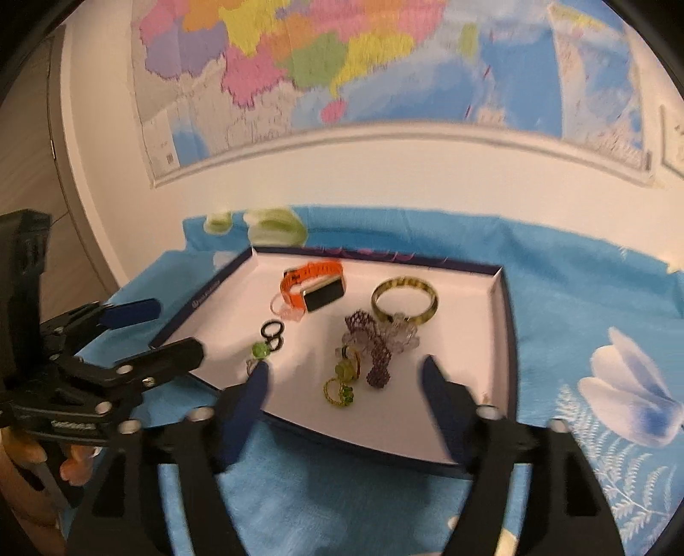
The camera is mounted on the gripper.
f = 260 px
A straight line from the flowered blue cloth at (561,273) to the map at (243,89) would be 49.7 cm long.
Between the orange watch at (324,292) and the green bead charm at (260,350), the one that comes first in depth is the green bead charm.
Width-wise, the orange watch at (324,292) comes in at 6.1 cm.
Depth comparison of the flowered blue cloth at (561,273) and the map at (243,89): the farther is the map.
